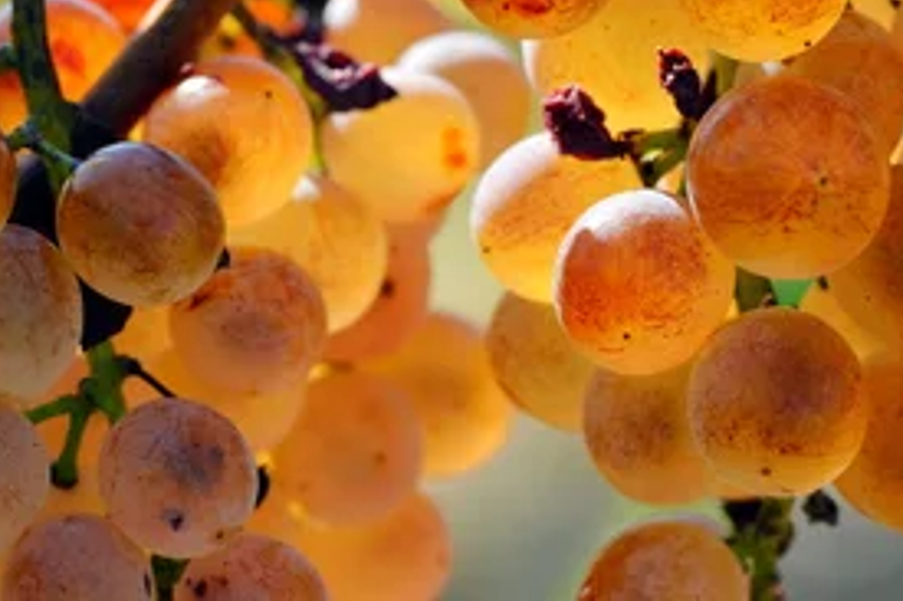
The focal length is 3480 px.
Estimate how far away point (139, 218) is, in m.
0.250
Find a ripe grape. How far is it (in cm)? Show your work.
Location: (786, 178)
Edges: (710, 113), (865, 244)
Apparent size = sqrt((865 - 710)^2 + (244 - 113)^2) = 203 px
True size ≈ 1.4 cm
Depth = focal length * true size / apparent size = 3480 * 1.4 / 203 = 24.0 cm
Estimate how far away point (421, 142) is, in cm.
28.4
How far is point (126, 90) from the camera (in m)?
0.268
